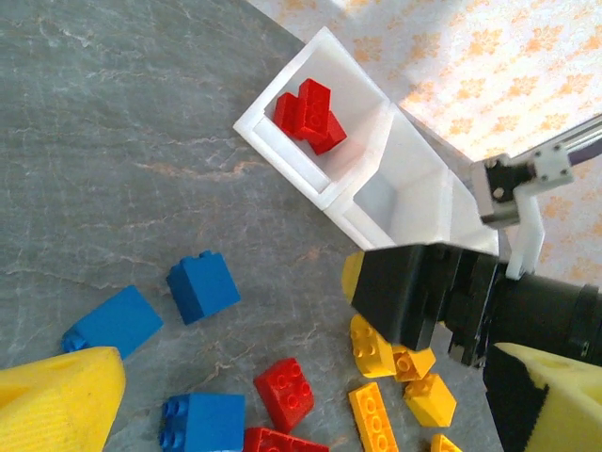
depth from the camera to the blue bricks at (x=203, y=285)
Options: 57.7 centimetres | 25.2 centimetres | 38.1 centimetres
25.2 centimetres
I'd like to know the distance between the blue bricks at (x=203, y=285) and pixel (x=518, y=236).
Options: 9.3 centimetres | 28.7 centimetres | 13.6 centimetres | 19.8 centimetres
19.8 centimetres
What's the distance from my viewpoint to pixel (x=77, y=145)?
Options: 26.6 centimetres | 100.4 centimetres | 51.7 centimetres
26.6 centimetres
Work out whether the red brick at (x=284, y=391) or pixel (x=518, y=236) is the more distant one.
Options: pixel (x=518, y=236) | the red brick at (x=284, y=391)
the red brick at (x=284, y=391)
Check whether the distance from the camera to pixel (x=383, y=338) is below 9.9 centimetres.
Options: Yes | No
No
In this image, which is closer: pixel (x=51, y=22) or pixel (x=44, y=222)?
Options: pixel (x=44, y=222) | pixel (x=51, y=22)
pixel (x=44, y=222)
